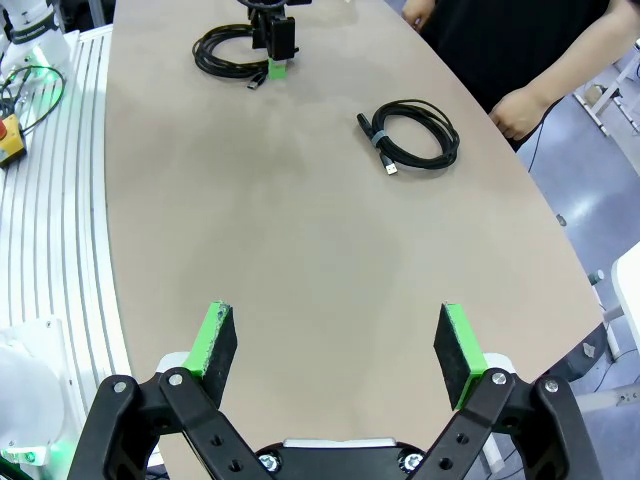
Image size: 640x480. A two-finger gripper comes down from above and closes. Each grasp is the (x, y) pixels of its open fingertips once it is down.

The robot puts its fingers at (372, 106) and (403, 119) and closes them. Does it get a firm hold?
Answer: No

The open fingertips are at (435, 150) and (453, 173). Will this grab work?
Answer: Yes

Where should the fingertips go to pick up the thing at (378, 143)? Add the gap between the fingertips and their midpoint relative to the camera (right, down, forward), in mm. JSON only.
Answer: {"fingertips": [[367, 114], [389, 126]], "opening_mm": 36, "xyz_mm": [81, -183, 492]}

